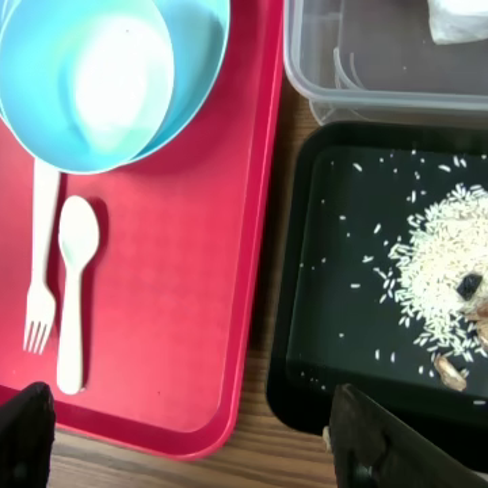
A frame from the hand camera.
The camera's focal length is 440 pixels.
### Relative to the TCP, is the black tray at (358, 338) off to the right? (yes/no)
yes

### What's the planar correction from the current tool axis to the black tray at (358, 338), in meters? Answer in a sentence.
The alignment correction needed for the black tray at (358, 338) in the tool frame is 0.109 meters to the right and 0.106 meters down.

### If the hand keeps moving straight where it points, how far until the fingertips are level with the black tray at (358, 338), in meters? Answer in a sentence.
Ignoring sideways offset, the black tray at (358, 338) is ahead of the fingertips along the gripper's pointing direction by 0.166 meters.

